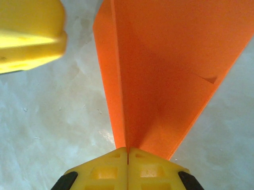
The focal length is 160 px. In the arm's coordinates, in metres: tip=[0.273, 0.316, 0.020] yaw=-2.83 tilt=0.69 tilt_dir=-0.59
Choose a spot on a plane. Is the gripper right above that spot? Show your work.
Plane: pixel (167, 71)
Spot straight below the gripper: (134, 151)
Gap right in the image ~ 0.023 m
Gap up in the image ~ 0.051 m
Image right, in the arm's axes = (cos(yaw), sin(yaw)) = (cos(-2.83), sin(-2.83)) = (-0.952, -0.307)
Image up, in the arm's axes = (-sin(yaw), cos(yaw)) = (0.307, -0.952)
Move = gap right * image right + gap up * image up = 0.023 * (-0.952, -0.307) + 0.051 * (0.307, -0.952) = (-0.006, -0.056) m
Target = tip + move = (0.273, 0.316) + (-0.006, -0.056) = (0.267, 0.260) m
Distance to move = sqrt((-0.006)**2 + (-0.056)**2) = 0.056 m
Lined up (within 0.02 m)? 0.056 >= 0.02, so no
